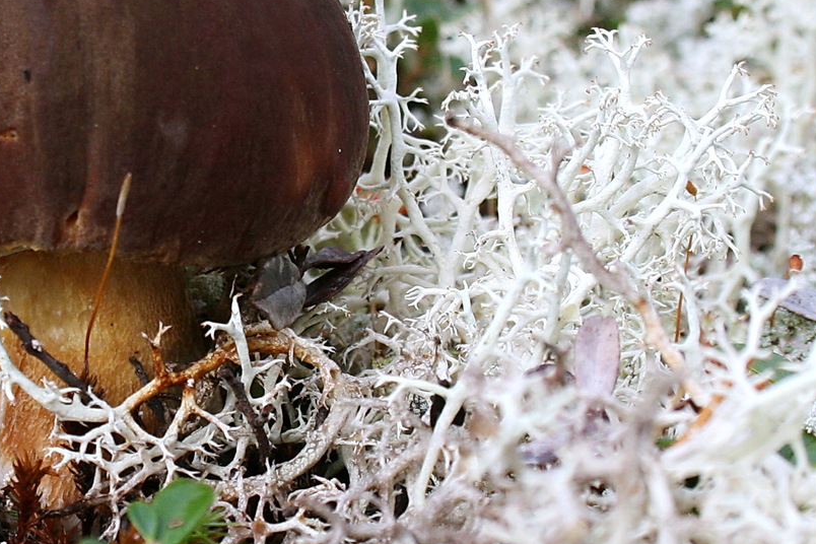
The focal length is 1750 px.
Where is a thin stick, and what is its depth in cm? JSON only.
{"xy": [580, 242], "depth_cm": 19.3}
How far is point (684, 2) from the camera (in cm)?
34.1
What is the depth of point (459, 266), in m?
0.234
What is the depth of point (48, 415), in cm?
22.2
